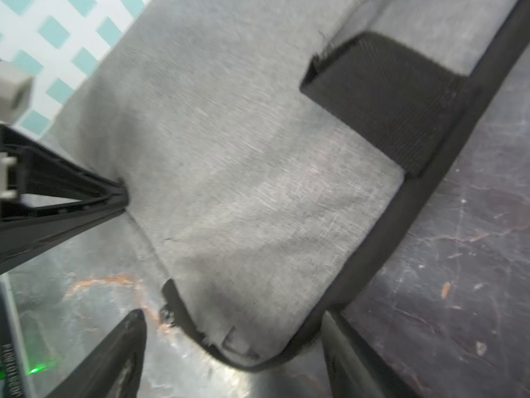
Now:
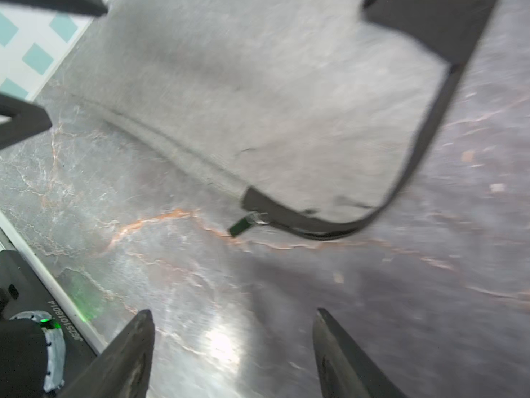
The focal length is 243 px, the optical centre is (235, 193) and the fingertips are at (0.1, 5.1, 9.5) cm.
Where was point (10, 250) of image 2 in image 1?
out of view
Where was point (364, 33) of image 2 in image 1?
[310, 115]
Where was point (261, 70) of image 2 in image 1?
[204, 145]
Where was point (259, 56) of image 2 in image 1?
[205, 128]
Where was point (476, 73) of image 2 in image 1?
[475, 171]
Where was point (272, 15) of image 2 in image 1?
[225, 81]
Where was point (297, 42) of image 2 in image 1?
[242, 116]
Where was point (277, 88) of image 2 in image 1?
[214, 171]
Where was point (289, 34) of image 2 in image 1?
[237, 106]
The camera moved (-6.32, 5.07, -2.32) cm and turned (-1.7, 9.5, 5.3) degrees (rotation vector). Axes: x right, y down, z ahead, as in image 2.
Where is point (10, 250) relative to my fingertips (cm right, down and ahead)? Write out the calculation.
Match in image 1: out of view, so can't triangulate
Estimated depth ≈ 22.6 cm
Right of the camera ≈ -21.0 cm
Down from the camera ≈ 5.0 cm
Offset = (right, down, depth) - fingertips = (-21.0, 5.0, 22.6) - (0.1, 5.1, 9.5) = (-21.1, -0.1, 13.1) cm
Would closing now pinch that exact spot? no
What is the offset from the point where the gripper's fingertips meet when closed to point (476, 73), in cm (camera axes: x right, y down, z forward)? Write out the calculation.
Match in image 1: (475, 171)
Lens distortion: small, but non-square pixels can throw off triangulation
Estimated depth ≈ 16.2 cm
Right of the camera ≈ 16.1 cm
Down from the camera ≈ -7.5 cm
Offset = (right, down, depth) - fingertips = (16.1, -7.5, 16.2) - (0.1, 5.1, 9.5) = (16.0, -12.6, 6.7) cm
Would closing now pinch that exact spot? no
